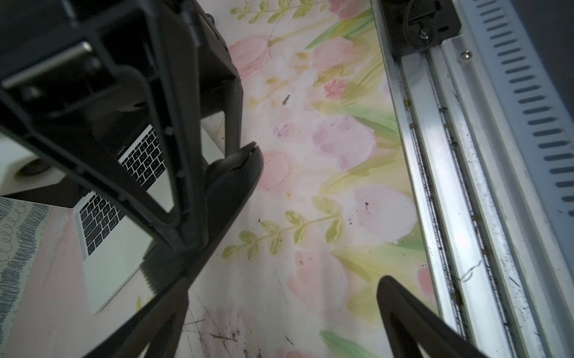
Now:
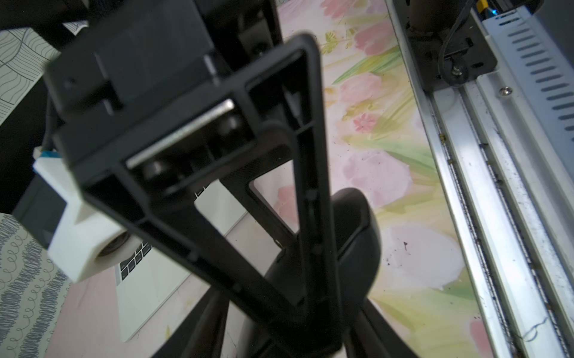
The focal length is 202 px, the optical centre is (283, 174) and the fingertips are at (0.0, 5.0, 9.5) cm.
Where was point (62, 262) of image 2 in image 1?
out of view
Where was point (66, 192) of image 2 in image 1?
out of view
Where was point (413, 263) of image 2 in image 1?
[373, 221]
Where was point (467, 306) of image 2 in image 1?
[416, 256]
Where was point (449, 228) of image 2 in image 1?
[406, 188]
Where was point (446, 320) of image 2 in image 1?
[398, 270]
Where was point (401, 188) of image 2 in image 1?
[366, 152]
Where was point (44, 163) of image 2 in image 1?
out of view
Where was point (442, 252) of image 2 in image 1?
[398, 209]
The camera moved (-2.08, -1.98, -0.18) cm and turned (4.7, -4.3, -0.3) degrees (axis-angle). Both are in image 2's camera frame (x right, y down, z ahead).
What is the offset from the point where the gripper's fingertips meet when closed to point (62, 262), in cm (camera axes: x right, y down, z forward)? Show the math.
In image 1: out of view, so can't triangulate
Depth by eye ~ 9.2 cm
Right of the camera ~ -10.1 cm
Down from the camera ~ 3.8 cm
Offset = (right, down, depth) - fingertips = (-10.1, 3.8, 9.2) - (0.0, 5.0, 9.5) = (-10.1, -1.2, -0.3) cm
Between the fingers? no
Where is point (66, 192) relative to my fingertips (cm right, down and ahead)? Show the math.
In image 1: out of view, so can't triangulate
Depth by eye ~ 8.8 cm
Right of the camera = (x - centre x) * depth / focal length = (66 - 283) * 8.8 / 202 = -9.5 cm
Down from the camera = (y - centre y) * depth / focal length = (192 - 174) * 8.8 / 202 = 0.8 cm
Offset = (right, down, depth) - fingertips = (-9.5, 0.8, 8.8) - (0.0, 5.0, 9.5) = (-9.5, -4.2, -0.7) cm
Between the fingers? no
